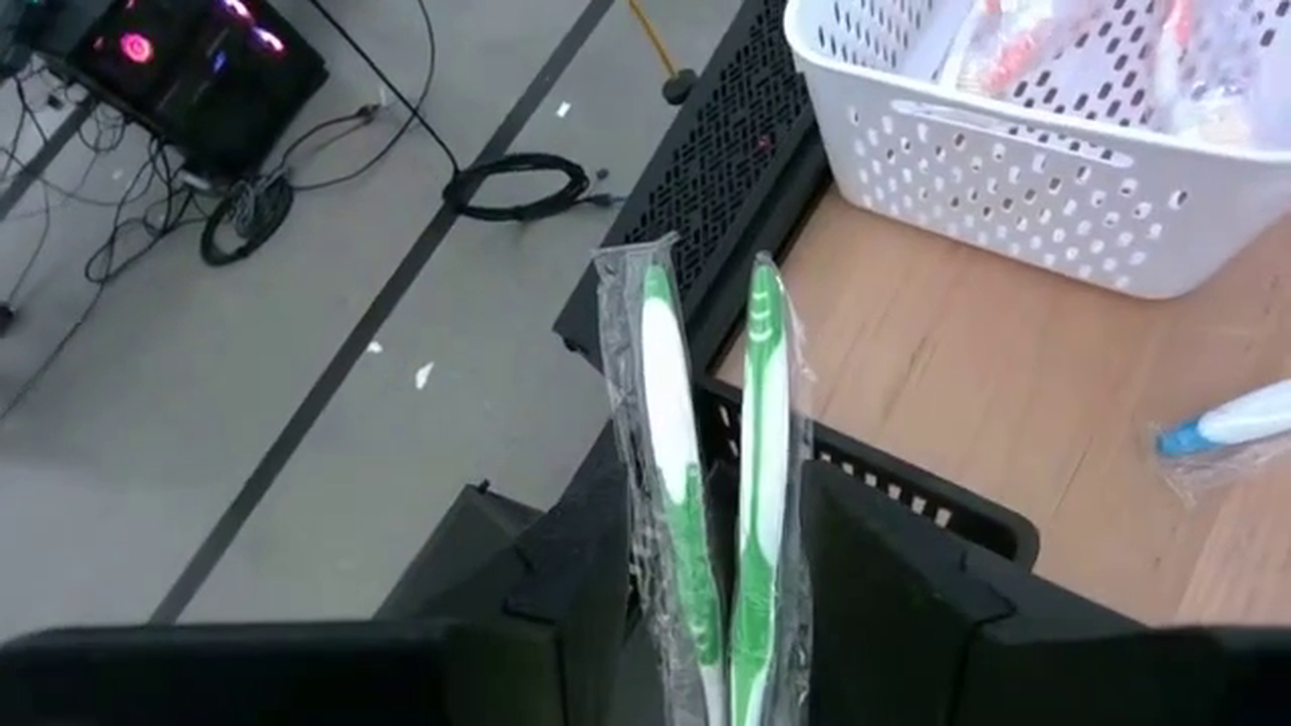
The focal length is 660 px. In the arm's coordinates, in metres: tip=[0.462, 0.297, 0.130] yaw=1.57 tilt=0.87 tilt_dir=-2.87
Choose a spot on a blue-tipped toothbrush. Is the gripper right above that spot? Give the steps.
Blue-tipped toothbrush: at (1231, 422)
Spot straight below the gripper: (773, 558)
Offset right in the picture ≈ 0.131 m
Offset up in the picture ≈ 0.039 m
Picture right, in the arm's axes = (cos(yaw), sin(yaw)) = (cos(1.57), sin(1.57)) = (0.001, 1.000)
Picture up, in the arm's axes = (-sin(yaw), cos(yaw)) = (-1.000, 0.001)
Move = offset right * picture right + offset up * picture up = 0.131 * (0.001, 1.000) + 0.039 * (-1.000, 0.001) = (-0.039, 0.131) m
New position = tip + move = (0.462, 0.297) + (-0.039, 0.131) = (0.423, 0.428) m
Length of the move = sqrt((-0.039)^2 + 0.131^2) = 0.137 m
Lined up (within 0.02 m)? 0.137 >= 0.02, so no
